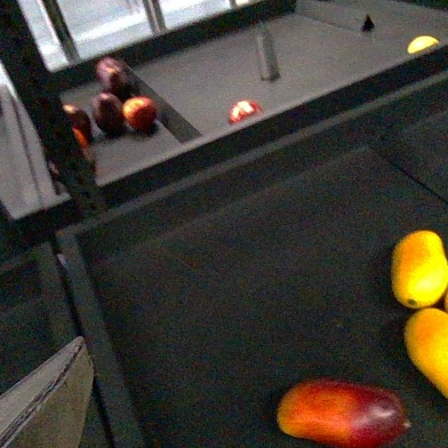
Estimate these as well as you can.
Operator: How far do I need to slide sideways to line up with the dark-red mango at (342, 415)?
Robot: Probably 9.5 cm right.
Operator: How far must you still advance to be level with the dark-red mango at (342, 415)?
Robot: Around 21.0 cm to go.
